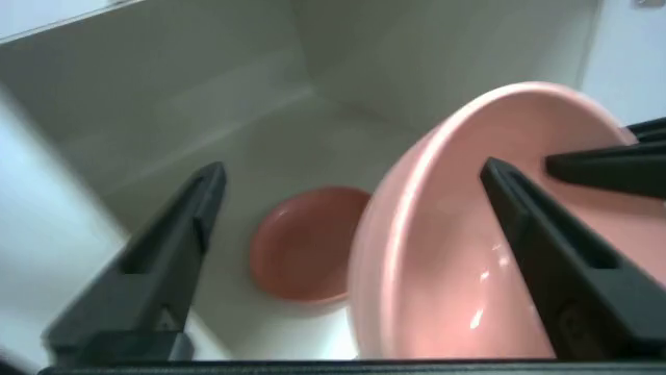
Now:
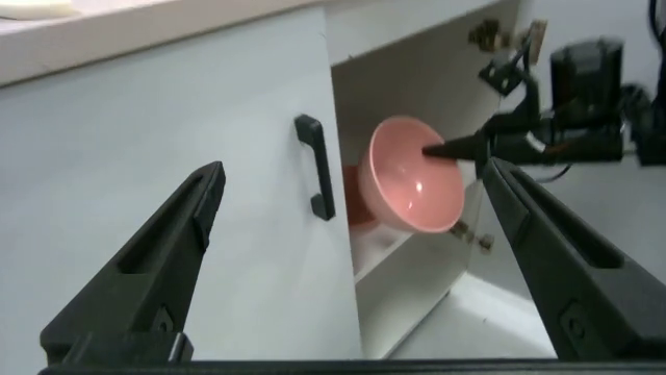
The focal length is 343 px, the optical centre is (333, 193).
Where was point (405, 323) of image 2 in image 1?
out of view
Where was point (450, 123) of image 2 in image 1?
hidden
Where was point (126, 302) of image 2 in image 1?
on the gripper
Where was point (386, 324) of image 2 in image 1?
out of view
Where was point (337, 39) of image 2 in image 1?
out of view
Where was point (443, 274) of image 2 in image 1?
hidden
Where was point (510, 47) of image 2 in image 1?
out of view
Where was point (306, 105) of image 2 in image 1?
out of view
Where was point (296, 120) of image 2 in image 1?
out of view
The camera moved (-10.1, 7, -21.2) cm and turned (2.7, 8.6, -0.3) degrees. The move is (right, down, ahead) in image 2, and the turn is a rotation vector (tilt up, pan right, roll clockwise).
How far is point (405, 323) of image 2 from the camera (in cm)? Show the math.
In image 1: out of view, so can't triangulate
Depth by eye ≈ 72.8 cm
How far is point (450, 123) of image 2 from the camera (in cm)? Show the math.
In image 1: hidden, so can't triangulate
Depth by eye ≈ 66.9 cm
